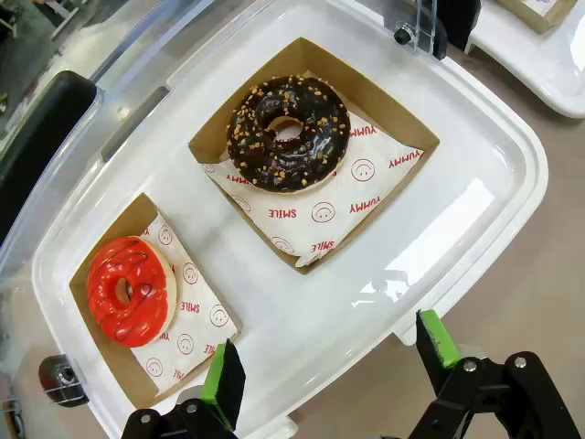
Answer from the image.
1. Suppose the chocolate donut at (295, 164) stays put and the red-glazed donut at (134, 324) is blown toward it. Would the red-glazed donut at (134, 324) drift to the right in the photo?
yes
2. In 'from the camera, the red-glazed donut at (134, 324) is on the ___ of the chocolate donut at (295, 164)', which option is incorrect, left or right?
right
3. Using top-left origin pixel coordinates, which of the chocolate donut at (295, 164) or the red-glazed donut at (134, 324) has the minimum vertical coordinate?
the chocolate donut
